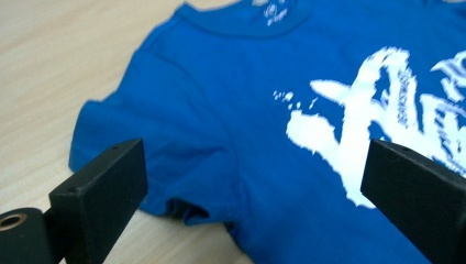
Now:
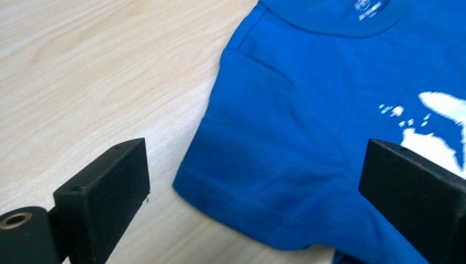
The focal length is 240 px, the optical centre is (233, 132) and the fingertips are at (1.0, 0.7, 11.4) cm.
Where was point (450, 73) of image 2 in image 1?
[341, 64]
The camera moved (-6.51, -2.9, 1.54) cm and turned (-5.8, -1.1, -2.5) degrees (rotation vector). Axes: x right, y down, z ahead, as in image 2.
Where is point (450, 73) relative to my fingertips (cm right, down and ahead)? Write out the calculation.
Match in image 1: (341, 64)
Lens distortion: small
Corrected for the turn = (341, 64) rotated by (5.8, 1.1, 2.5) degrees = (354, 41)
Shift in x = 354 − 450 = -96 px
Pixels from centre = 354 − 233 = 121 px
Depth = (focal length × move right − pixels from centre × move ahead) ÷ shift = (240 × (-6.51) − 121 × 1.54) ÷ (-96) = (-1562.4 − 186.34) ÷ (-96) = -1748.74 ÷ (-96) = 18.2 cm
Right of the camera ≈ 16.7 cm
Down from the camera ≈ -4.5 cm
Offset = (right, down, depth) − fingertips = (16.7, -4.5, 18.2) − (1.0, 0.7, 11.4) = (15.7, -5.2, 6.8) cm
Between the fingers? no
